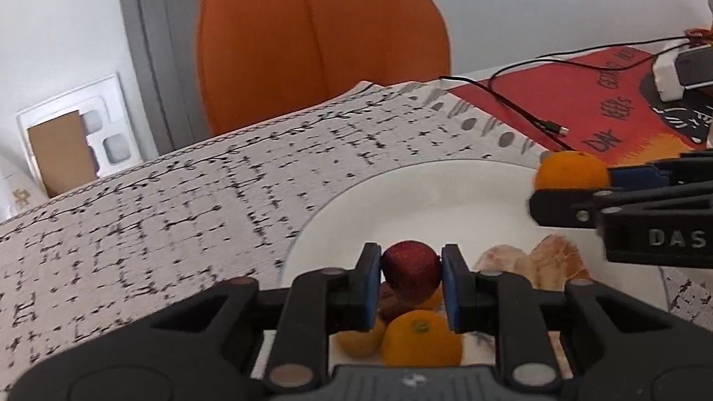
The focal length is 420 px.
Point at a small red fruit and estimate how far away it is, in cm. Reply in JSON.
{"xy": [413, 270], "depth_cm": 12.9}
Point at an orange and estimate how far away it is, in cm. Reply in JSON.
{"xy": [419, 338], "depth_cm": 17.2}
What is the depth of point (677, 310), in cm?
20.8
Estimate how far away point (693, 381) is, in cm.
4.9
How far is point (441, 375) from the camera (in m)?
0.060
